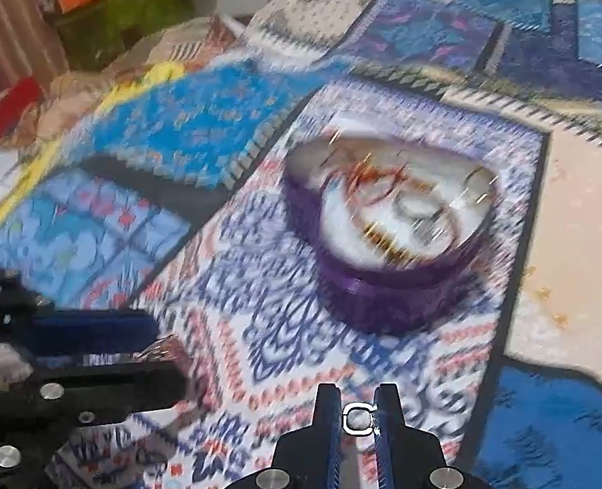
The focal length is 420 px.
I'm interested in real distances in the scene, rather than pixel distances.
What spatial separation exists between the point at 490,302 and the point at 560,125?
188mm

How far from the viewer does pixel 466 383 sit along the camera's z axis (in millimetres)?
135

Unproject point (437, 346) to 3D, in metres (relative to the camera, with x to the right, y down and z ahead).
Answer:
(0.051, 0.038, 0.149)

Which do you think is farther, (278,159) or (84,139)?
(84,139)

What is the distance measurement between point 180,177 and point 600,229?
0.259 m

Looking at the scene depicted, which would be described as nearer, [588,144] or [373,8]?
[588,144]

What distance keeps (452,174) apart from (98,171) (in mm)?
232

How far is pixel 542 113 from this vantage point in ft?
0.896

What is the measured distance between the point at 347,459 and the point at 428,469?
0.170ft

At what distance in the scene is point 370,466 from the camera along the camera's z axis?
11.8 centimetres

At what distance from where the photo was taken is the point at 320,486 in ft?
0.241

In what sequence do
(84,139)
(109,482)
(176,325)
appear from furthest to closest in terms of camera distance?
1. (84,139)
2. (176,325)
3. (109,482)

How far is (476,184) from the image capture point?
0.594ft

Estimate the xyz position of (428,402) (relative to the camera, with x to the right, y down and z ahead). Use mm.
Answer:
(43, 54, 131)

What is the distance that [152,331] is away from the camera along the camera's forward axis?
0.159 meters

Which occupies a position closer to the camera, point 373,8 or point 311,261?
point 311,261

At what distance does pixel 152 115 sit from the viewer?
0.344m

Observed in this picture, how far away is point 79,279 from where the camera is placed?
212mm

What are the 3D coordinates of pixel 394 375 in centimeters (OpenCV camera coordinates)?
(3.3, 4.6, 14.1)

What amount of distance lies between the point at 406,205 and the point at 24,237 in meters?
0.245

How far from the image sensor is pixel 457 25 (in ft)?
1.731

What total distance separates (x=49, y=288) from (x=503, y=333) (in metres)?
0.238

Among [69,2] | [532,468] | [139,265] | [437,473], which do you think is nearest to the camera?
[437,473]
